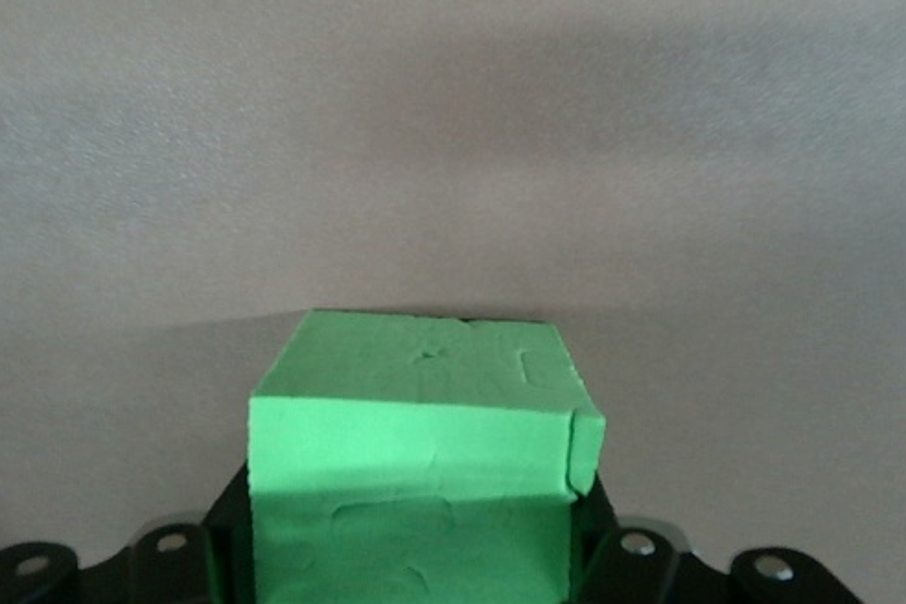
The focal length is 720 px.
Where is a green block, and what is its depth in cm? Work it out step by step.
Position in the image: (426, 448)
Opposite edges: (251, 487), (588, 487)
Apparent size = 588 - 251 = 337 px
True size ~ 6.0 cm
Depth = focal length * true size / apparent size = 720 * 6.0 / 337 = 12.8 cm
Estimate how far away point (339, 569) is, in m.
0.128
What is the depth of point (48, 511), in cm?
18.4
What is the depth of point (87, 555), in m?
0.186
